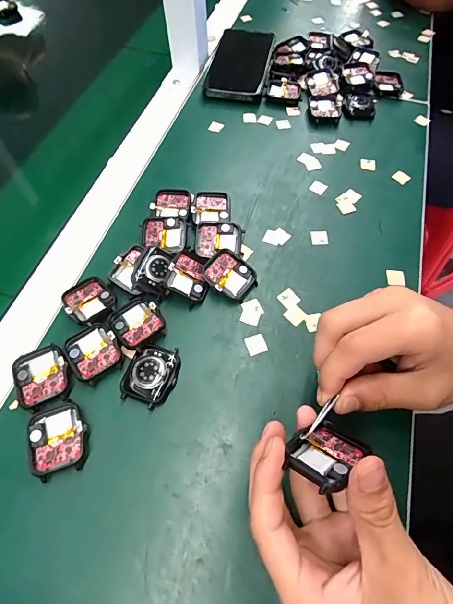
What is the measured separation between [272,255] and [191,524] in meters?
0.22

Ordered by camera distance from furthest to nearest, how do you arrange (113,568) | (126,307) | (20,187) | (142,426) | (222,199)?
1. (20,187)
2. (222,199)
3. (126,307)
4. (142,426)
5. (113,568)

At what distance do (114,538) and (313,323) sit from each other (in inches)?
8.24

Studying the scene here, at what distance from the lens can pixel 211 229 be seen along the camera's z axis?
349mm

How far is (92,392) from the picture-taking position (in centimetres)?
29.2

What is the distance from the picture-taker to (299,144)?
0.42 meters

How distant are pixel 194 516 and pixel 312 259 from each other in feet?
0.75

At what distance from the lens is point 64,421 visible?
10.95 inches

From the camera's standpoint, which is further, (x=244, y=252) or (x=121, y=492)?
(x=244, y=252)

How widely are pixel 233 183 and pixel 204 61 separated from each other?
0.22 meters

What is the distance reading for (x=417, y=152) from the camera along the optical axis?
411 millimetres

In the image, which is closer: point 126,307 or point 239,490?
point 239,490

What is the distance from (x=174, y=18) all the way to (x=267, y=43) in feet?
0.46

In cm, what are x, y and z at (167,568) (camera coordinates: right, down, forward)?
(-3.7, 16.6, 24.6)

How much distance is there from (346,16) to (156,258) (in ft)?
1.82

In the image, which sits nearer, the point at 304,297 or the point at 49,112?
the point at 304,297

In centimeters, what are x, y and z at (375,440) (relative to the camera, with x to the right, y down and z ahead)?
(10.8, 9.9, 27.6)

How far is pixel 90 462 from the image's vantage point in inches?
10.72

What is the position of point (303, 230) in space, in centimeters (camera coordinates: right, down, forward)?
(7.7, -7.2, 36.4)

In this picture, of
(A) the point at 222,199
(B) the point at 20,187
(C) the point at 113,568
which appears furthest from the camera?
(B) the point at 20,187

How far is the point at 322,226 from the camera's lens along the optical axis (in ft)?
1.20

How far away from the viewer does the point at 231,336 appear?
31.5 cm

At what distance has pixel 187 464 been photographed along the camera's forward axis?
0.893 feet
